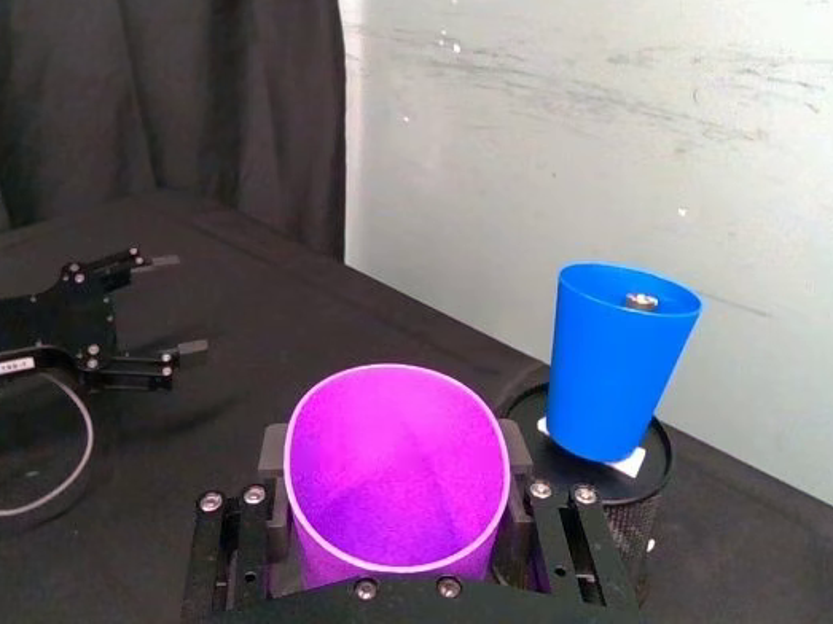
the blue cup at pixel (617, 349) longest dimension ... 9.5 cm
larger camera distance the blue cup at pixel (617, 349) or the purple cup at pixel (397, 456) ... the blue cup
